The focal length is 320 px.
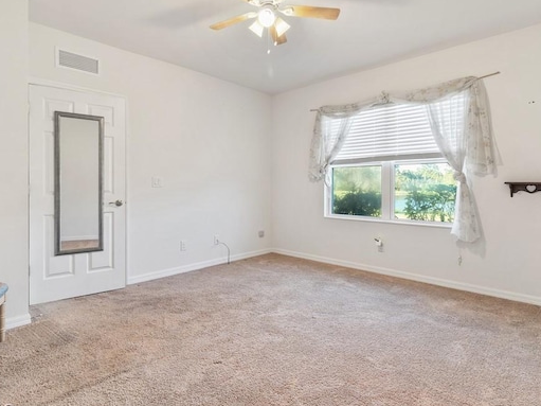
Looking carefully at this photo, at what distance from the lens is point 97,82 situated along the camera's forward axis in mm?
3418

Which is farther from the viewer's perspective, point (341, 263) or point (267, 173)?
point (267, 173)

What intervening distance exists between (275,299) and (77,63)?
3.14 meters

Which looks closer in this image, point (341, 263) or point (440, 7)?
point (440, 7)

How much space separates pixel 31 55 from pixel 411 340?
4099 mm

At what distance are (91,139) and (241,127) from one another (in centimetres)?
215

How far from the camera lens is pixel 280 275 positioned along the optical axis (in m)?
4.04

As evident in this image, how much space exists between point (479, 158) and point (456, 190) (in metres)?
0.40

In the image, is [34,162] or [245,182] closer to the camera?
[34,162]

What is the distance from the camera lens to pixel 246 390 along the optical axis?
176cm

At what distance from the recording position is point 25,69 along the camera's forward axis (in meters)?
2.61

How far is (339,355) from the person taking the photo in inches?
83.2

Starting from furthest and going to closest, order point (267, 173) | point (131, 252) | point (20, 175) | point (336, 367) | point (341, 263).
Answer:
point (267, 173) → point (341, 263) → point (131, 252) → point (20, 175) → point (336, 367)

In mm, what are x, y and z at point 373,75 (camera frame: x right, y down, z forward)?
(1342, -1661, 4073)

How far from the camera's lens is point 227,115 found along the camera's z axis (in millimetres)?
4667

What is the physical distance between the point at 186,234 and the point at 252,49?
2.43 meters

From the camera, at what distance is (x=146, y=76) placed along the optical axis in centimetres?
378

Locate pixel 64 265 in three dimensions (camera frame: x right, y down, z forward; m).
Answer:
(-2.05, 0.62, 3.23)

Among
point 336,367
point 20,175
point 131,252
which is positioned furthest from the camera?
point 131,252

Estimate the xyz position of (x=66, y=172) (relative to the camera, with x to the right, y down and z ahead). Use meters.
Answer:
(-2.03, -0.31, 3.21)

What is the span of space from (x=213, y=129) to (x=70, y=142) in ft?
5.91

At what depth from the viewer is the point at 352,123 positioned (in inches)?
170

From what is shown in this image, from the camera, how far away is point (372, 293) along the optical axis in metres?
3.35
